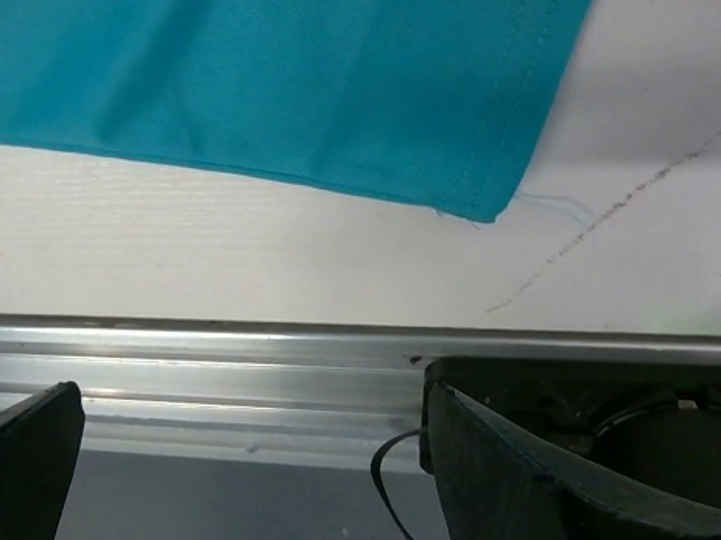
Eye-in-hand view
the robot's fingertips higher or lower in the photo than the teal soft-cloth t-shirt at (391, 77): lower
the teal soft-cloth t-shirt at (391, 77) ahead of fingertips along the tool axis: 4 in
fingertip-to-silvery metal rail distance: 6 in
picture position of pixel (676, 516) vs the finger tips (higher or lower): lower
